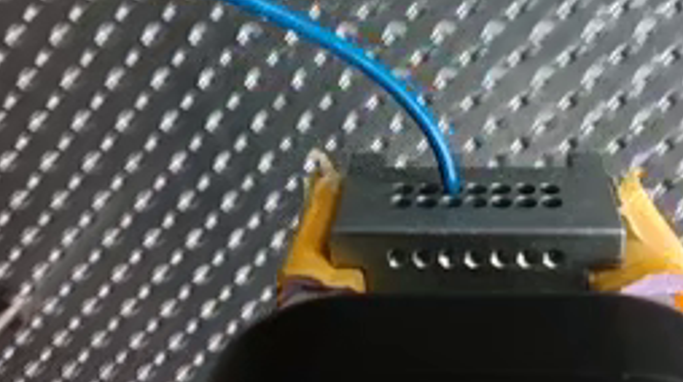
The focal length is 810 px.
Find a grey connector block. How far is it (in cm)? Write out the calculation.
Position in the image: (479, 248)
Edge pixels: (332, 223), (619, 223)
Size in the image = 619 - 332 = 287 px
Actual size ~ 4.3 cm
Distance from the camera = focal length * actual size / size in the image = 810 * 4.3 / 287 = 12.1 cm
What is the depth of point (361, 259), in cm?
12.3
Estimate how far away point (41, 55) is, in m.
0.344
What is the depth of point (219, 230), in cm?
37.1
